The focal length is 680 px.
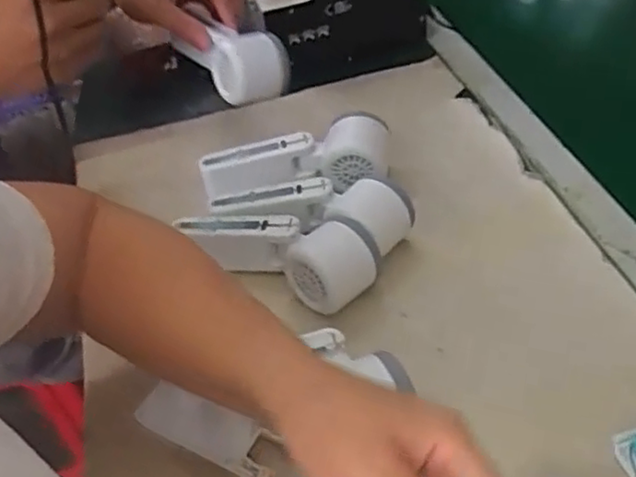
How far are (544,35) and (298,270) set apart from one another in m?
1.00

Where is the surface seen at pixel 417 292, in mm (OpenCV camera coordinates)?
(78, 43, 537)

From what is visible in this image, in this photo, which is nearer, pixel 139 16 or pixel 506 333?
pixel 506 333

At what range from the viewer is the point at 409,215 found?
553mm

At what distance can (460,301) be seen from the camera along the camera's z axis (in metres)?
0.52

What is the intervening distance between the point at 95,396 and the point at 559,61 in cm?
100.8

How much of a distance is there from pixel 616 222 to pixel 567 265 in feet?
0.23

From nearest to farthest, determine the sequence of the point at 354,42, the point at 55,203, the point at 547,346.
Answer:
the point at 55,203 < the point at 547,346 < the point at 354,42

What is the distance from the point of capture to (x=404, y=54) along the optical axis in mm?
746

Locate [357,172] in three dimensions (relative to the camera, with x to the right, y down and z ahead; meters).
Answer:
(0.034, -0.057, 0.591)

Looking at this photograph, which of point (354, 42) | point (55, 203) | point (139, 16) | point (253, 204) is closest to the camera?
point (55, 203)

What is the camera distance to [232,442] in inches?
17.28

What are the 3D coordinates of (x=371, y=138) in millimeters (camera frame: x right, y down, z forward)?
(48, -89, 603)

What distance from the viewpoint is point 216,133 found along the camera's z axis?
69.1 cm

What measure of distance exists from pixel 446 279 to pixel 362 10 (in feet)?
1.10

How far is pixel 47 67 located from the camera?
54.4 centimetres

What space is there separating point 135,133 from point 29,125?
0.13 m

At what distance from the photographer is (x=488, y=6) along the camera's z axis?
1.32 metres

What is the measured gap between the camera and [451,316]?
515 mm

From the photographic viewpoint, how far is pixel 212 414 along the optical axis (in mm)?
452

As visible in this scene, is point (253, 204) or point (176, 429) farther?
point (253, 204)

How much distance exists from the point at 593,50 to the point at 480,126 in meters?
0.58

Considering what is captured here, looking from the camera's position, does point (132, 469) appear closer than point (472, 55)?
Yes
